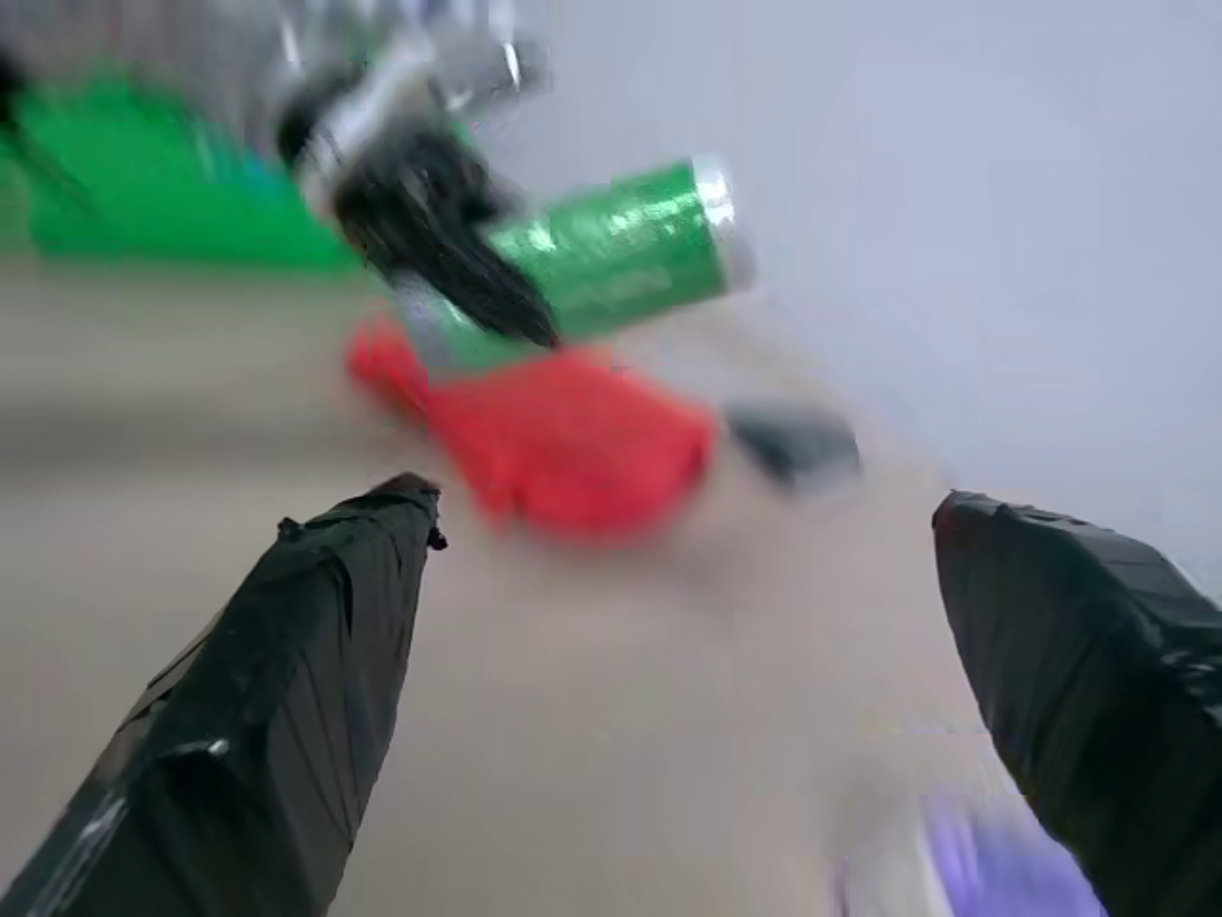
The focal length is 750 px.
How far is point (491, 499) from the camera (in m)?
0.410
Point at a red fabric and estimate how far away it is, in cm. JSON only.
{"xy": [625, 472], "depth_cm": 40.3}
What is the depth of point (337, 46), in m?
0.277
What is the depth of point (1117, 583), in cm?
6.6
